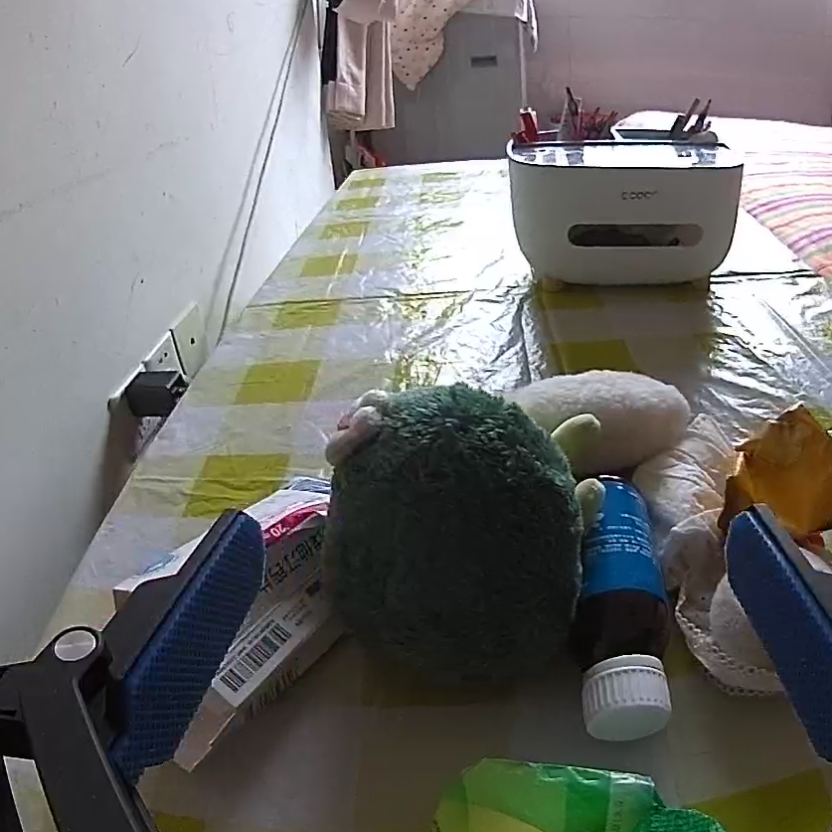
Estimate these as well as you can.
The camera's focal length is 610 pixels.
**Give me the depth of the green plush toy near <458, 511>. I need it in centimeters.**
19 cm

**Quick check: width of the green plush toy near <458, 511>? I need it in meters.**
0.09 m

